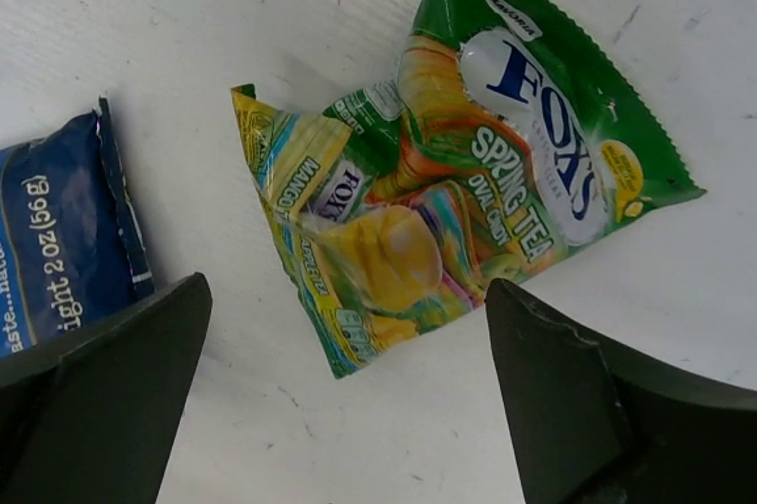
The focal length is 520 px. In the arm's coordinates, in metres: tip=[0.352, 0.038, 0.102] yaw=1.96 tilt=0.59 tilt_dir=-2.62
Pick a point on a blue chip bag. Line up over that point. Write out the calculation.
Blue chip bag: at (46, 250)
Where the gripper would land: (356, 259)
Offset right in the picture ≈ -0.128 m
Offset up in the picture ≈ -0.009 m
Picture right, in the arm's axes = (cos(yaw), sin(yaw)) = (cos(1.96), sin(1.96)) = (-0.379, 0.925)
Picture up, in the arm's axes = (-sin(yaw), cos(yaw)) = (-0.925, -0.379)
Move = offset right × picture right + offset up × picture up = -0.128 × (-0.379, 0.925) + (-0.009) × (-0.925, -0.379) = (0.057, -0.115) m
Target = tip + move = (0.352, 0.038) + (0.057, -0.115) = (0.409, -0.077) m
Length of the move = √(0.057² + (-0.115)²) = 0.128 m
Lined up already (within 0.02 m)? 0.128 ≥ 0.02, so no
